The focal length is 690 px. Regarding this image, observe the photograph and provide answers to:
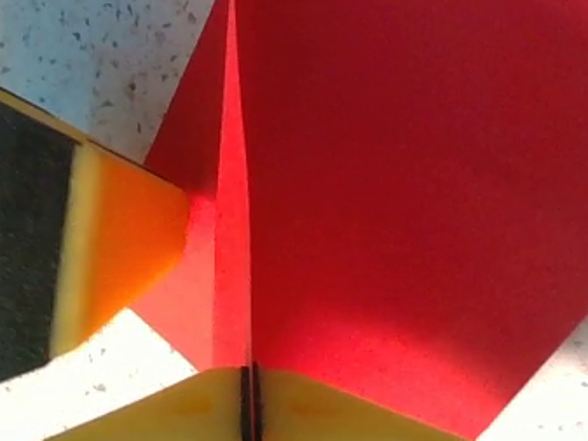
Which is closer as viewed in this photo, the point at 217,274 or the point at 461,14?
the point at 461,14

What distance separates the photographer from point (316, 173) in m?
0.136

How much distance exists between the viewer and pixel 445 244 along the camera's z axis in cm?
12.6

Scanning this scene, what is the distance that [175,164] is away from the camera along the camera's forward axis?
0.158m

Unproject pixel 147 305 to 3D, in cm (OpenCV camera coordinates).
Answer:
(-3.6, 2.1, 16.7)

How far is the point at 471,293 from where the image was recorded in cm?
12.6

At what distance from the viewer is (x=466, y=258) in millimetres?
125

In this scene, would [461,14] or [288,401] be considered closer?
[288,401]

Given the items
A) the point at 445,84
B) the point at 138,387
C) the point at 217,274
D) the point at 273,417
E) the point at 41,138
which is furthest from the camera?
the point at 138,387

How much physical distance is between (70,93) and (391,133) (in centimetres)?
9.0

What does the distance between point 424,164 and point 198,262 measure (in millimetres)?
59

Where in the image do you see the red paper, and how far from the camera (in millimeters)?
(501, 74), 118 millimeters

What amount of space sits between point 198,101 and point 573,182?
0.079 m

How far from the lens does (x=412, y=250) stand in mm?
129

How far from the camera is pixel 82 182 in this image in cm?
10.5

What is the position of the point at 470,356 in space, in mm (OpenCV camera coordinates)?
(31, 24, 128)

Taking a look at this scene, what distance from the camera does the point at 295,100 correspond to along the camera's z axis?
13.6 centimetres

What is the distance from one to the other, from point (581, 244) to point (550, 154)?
0.016 metres
